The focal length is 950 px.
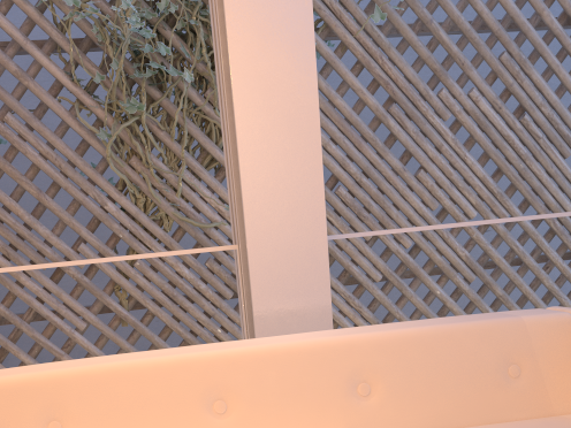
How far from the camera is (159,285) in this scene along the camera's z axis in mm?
3357

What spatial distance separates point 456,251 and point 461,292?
0.54ft

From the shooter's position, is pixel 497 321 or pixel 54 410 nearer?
pixel 54 410

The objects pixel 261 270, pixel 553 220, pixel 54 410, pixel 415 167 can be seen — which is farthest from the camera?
pixel 415 167

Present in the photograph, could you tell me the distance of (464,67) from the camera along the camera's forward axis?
3710 mm

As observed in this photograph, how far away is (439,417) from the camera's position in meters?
1.46

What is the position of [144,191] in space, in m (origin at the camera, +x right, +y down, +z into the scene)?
(-0.46, -0.06, 3.36)

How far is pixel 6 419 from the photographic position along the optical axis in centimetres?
136

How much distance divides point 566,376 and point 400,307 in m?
2.17

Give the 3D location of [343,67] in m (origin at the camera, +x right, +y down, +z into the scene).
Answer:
(0.19, -0.44, 3.57)

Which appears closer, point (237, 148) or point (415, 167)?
point (237, 148)

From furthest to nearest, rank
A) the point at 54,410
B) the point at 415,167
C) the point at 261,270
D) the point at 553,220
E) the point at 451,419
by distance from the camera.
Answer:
the point at 415,167 → the point at 553,220 → the point at 261,270 → the point at 451,419 → the point at 54,410

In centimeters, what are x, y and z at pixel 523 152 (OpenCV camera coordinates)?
(85, -19, 377)

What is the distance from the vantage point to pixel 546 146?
3.81 metres

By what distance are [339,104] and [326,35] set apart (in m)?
0.22

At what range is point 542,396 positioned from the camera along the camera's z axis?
59.0 inches

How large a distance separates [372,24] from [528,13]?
5.84 ft

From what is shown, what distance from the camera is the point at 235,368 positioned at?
1.44 meters

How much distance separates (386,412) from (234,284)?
2008 mm

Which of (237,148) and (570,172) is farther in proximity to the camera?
(570,172)

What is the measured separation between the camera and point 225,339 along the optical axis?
3414 mm

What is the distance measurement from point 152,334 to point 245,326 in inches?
58.3

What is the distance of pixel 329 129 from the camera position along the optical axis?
3552 millimetres
